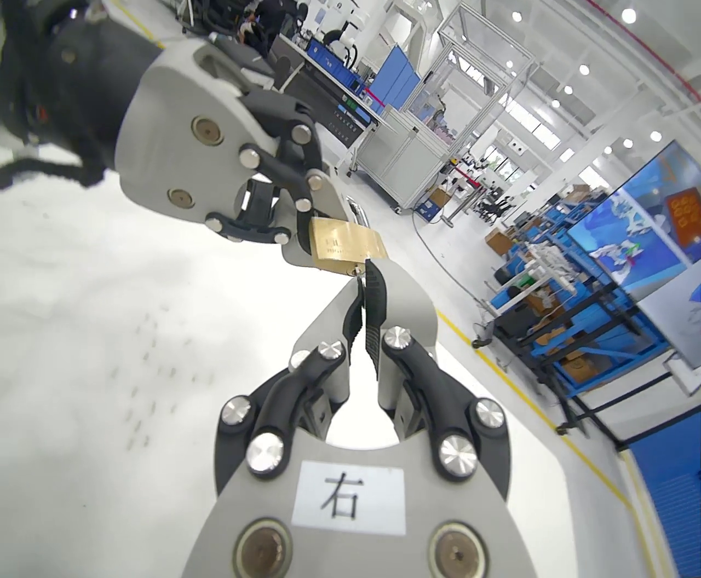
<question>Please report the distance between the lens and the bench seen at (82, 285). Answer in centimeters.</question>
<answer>20.9 cm.</answer>
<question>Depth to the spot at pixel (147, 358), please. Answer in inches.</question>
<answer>7.9 in.</answer>
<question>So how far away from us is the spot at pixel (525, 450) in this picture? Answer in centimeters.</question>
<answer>40.1 cm.</answer>
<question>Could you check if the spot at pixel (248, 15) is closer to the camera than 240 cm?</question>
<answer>No.</answer>
